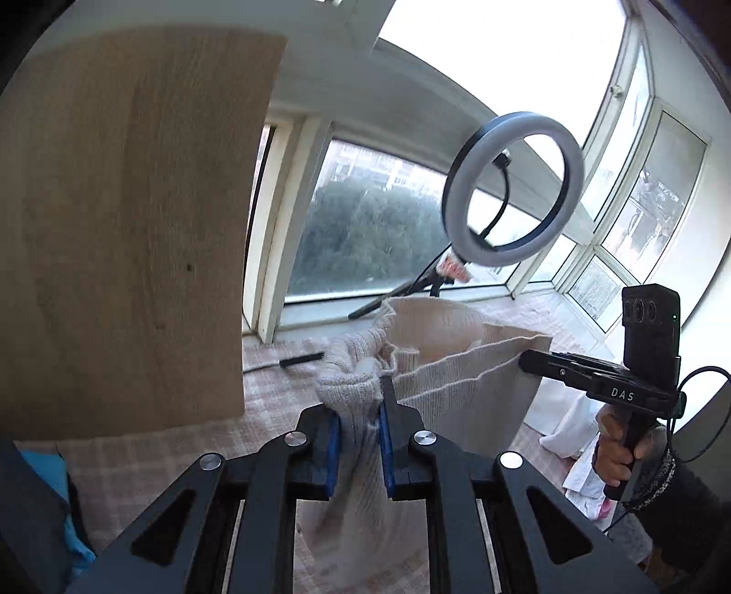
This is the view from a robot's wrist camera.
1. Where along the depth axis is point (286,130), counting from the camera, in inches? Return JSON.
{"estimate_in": 9.3}
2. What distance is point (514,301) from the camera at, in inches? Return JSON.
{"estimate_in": 36.1}
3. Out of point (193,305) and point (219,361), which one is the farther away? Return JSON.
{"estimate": "point (219,361)"}
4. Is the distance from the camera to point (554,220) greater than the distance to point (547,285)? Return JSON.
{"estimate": false}
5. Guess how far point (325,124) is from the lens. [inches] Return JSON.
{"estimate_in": 9.3}
